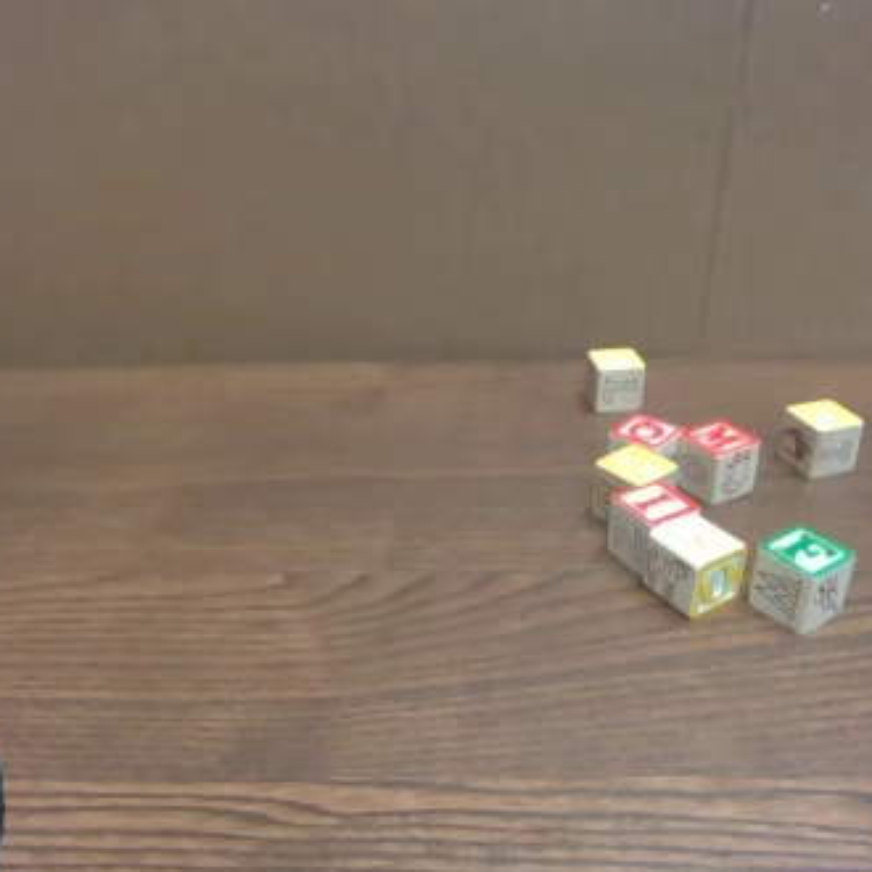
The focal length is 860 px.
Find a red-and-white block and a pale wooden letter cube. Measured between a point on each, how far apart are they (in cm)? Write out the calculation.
Red-and-white block: pixel (714, 447), depth ≈ 43.4 cm
Pale wooden letter cube: pixel (820, 424), depth ≈ 45.6 cm
Gap in the image plane ≈ 6.5 cm
Depth gap = 45.6 − 43.4 = 2.2 cm
Distance = √(gap in the image plane² + depth gap²) = √(6.5² + 2.2²) = 6.9 cm
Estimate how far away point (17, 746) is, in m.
0.317
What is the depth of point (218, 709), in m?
0.331
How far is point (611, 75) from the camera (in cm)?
52.7
